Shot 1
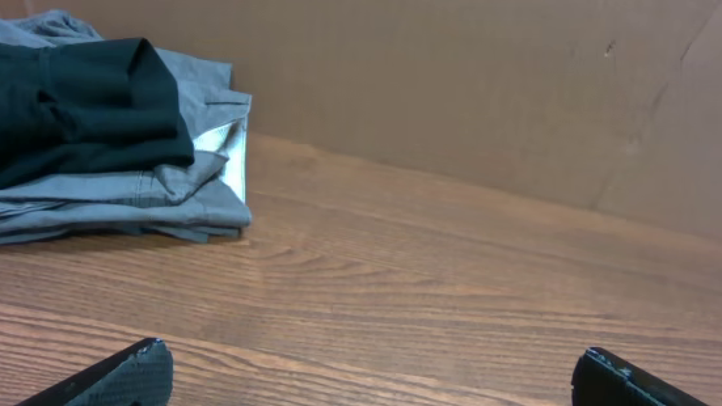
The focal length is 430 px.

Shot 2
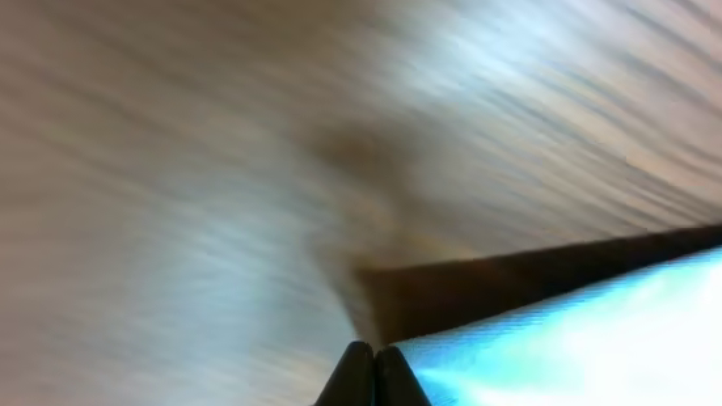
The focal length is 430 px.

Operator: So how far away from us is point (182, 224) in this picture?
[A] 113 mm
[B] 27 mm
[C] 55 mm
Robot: A
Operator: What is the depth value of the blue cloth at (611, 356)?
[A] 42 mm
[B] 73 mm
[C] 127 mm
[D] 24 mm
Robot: C
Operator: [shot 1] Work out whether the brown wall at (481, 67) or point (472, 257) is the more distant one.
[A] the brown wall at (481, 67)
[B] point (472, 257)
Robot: A
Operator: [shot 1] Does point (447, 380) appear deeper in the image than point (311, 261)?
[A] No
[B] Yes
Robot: A
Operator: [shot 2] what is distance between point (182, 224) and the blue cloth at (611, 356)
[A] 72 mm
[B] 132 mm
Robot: B
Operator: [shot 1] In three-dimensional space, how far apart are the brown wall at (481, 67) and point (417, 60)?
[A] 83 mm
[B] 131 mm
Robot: A
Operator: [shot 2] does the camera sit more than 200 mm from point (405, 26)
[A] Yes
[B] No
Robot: B
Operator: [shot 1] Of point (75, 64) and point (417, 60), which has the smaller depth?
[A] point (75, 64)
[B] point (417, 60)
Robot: A
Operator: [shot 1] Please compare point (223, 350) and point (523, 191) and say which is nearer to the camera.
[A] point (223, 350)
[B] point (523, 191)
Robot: A
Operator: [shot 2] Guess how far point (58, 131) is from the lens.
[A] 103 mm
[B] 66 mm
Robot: A
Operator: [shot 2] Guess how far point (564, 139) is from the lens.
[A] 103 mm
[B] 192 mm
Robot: A
